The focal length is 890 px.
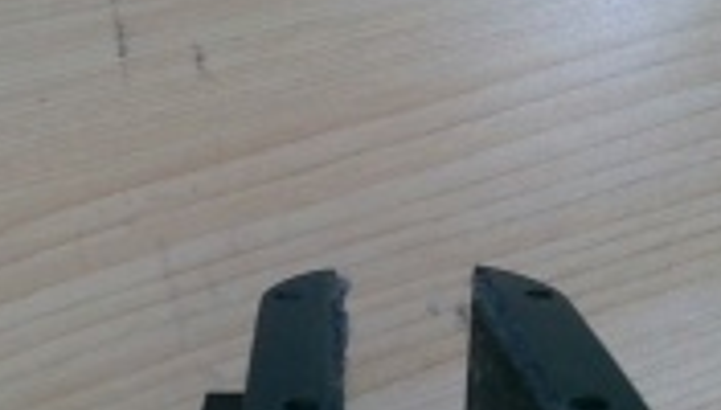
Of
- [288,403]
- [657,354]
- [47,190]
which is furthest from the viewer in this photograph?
[47,190]

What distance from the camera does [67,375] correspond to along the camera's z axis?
18.2 centimetres

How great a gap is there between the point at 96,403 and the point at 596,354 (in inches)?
4.74

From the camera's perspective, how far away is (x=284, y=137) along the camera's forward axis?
0.743 ft

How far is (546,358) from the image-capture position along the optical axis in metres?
0.088

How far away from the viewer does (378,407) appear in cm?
17.5

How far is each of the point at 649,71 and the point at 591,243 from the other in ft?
0.199

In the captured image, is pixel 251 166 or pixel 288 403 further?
pixel 251 166

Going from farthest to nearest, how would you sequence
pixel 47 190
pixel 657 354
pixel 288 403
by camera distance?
pixel 47 190 → pixel 657 354 → pixel 288 403

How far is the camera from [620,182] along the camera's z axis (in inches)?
8.36

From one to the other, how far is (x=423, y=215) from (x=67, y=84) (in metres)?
0.108

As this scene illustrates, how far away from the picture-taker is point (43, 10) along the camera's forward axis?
0.267 meters

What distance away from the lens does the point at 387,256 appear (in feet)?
0.657

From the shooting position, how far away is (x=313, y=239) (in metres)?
0.204

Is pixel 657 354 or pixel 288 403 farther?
pixel 657 354

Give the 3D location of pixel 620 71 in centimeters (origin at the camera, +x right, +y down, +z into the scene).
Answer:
(6.7, -3.4, 23.7)

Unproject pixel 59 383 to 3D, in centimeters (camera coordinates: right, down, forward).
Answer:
(-6.3, 3.7, 18.0)

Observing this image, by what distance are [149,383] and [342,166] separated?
7.2 centimetres

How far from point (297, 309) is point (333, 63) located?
0.149 meters

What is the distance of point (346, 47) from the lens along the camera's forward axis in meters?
0.249

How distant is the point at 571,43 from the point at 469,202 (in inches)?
2.51

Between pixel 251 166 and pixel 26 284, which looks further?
pixel 251 166

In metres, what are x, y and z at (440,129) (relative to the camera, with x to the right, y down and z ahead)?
(0.020, -0.018, 0.226)
